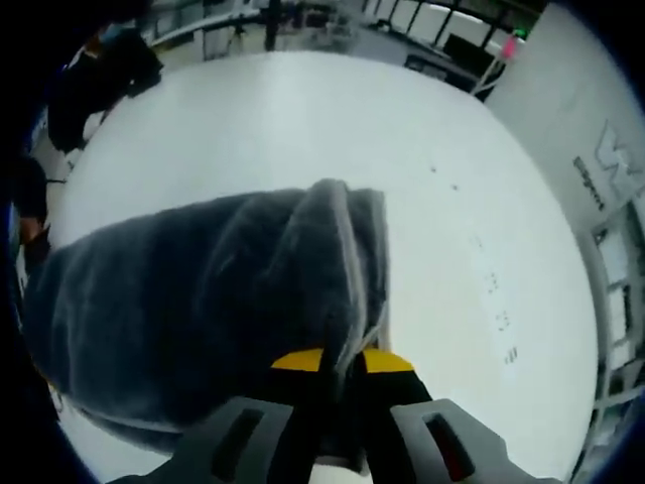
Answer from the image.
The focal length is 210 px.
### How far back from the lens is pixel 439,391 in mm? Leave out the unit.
124

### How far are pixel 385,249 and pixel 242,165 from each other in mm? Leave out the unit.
143

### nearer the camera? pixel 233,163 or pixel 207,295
pixel 207,295

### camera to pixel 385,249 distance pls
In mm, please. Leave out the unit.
156

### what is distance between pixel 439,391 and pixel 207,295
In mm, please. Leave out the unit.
178

